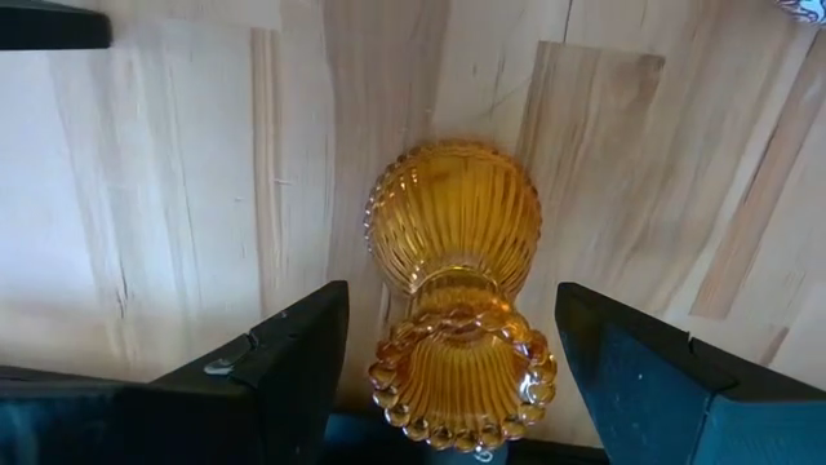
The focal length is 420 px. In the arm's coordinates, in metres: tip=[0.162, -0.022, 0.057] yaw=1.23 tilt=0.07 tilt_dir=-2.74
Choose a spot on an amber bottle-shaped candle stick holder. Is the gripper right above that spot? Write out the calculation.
Amber bottle-shaped candle stick holder: pixel (452, 233)
Where the gripper would land: (454, 309)
Gap right in the image ~ 0.000 m
Gap up in the image ~ 0.013 m
Image right, in the arm's axes = (cos(yaw), sin(yaw)) = (cos(1.23), sin(1.23)) = (0.334, 0.942)
Image up, in the arm's axes = (-sin(yaw), cos(yaw)) = (-0.942, 0.334)
Move = gap right * image right + gap up * image up = 0.000 * (0.334, 0.942) + 0.013 * (-0.942, 0.334) = (-0.012, 0.004) m
Target = tip + move = (0.162, -0.022) + (-0.012, 0.004) = (0.150, -0.018) m
Distance to move = sqrt((-0.012)**2 + 0.004**2) = 0.013 m
Lined up (within 0.02 m)? 0.013 < 0.02, so yes
